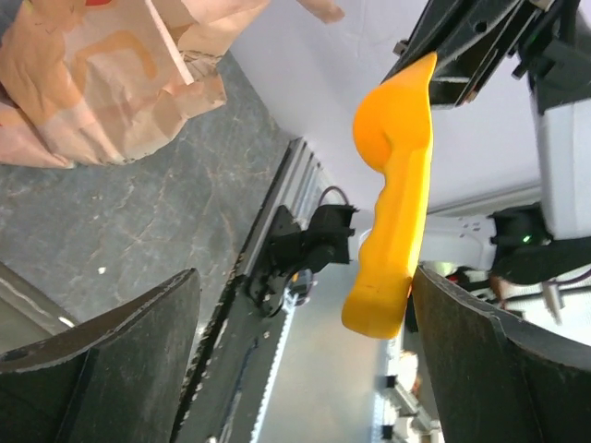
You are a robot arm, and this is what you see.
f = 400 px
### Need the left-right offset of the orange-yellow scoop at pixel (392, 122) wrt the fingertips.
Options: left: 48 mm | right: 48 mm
right: 48 mm

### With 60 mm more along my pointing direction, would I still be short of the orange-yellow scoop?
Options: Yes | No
Yes

